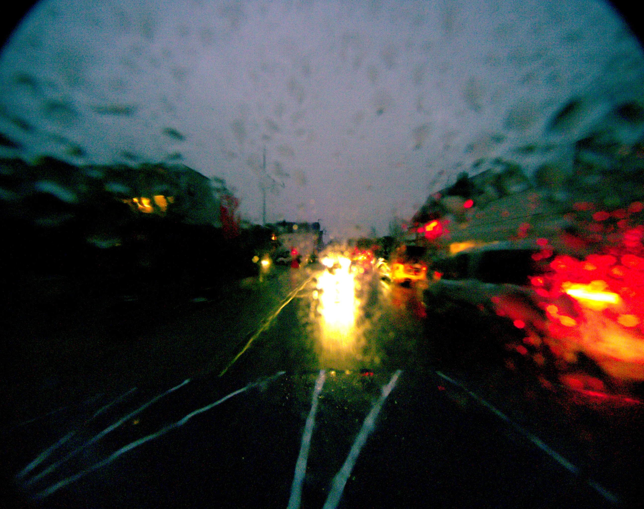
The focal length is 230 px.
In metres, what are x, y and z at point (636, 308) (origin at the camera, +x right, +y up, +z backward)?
(3.15, -0.52, -2.28)

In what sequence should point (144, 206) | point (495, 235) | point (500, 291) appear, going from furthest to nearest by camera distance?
point (495, 235), point (144, 206), point (500, 291)

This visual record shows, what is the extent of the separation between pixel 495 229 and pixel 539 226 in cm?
215

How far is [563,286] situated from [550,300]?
204mm

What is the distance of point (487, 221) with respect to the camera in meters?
14.6

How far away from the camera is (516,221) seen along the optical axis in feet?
38.4

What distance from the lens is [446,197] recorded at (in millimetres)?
30044

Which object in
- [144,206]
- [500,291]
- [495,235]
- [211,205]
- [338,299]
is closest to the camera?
[500,291]

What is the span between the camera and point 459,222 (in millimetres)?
17993

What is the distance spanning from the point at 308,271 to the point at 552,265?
21036mm

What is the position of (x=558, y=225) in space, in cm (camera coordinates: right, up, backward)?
(1045, 138, -1002)

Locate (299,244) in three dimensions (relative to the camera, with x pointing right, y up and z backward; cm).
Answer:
(-514, 267, -4804)

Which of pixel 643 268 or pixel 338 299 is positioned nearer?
pixel 643 268

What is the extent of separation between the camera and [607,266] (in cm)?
235

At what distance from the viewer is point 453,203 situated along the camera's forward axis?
2660 centimetres

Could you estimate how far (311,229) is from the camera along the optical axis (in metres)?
48.7

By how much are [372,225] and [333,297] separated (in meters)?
41.1

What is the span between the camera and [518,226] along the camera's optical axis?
11086 mm

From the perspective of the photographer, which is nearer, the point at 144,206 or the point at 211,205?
the point at 144,206

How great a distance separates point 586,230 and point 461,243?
692 centimetres

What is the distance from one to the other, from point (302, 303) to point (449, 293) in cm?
501

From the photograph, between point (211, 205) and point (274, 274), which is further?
point (211, 205)

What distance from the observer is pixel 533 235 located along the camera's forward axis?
10.7 m
